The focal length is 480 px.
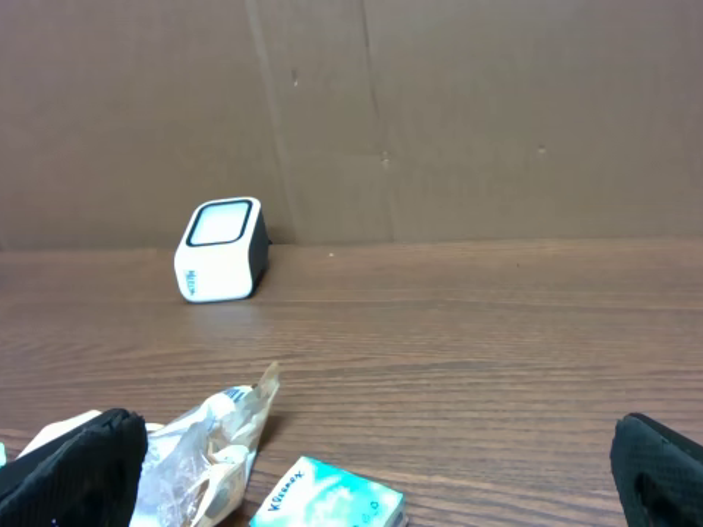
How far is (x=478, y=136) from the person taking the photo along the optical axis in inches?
21.99

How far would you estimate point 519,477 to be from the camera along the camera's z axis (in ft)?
0.94

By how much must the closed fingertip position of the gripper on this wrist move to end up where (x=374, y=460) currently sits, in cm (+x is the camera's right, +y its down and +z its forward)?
(0.9, 9.9, 22.6)

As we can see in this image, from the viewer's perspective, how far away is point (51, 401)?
1.463 feet

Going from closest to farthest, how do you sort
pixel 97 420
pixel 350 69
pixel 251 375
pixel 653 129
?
pixel 97 420
pixel 251 375
pixel 653 129
pixel 350 69

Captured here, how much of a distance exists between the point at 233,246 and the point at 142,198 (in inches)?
11.77

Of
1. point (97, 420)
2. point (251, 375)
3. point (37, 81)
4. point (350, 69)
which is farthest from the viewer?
point (37, 81)

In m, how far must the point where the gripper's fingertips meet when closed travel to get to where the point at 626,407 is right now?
0.30

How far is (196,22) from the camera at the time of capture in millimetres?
606

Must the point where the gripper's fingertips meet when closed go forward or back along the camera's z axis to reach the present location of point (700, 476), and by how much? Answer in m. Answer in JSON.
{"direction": "back", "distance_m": 0.029}

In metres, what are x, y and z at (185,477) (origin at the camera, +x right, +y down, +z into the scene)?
(-0.100, 0.130, 0.295)

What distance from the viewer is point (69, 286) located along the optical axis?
69.4cm

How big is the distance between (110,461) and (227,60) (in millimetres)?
617

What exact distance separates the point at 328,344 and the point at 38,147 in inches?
25.12

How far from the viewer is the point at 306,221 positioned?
688mm

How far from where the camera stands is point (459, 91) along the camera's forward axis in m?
0.54

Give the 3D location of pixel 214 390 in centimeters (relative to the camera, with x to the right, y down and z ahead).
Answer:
(-11.8, 11.0, 42.2)

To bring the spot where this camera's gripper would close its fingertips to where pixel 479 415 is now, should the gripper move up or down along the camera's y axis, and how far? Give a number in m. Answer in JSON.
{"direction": "down", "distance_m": 0.076}

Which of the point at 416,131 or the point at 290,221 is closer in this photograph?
the point at 416,131

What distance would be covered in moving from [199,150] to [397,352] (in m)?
0.44

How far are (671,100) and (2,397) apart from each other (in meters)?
0.73

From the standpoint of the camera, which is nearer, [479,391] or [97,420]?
[97,420]

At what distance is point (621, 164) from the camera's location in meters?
0.52

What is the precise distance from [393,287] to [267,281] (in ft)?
0.55

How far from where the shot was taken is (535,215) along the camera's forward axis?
57.9 centimetres

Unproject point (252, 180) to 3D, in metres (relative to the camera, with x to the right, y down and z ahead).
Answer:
(-0.139, -0.118, 0.687)

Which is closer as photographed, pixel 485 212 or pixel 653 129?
pixel 653 129
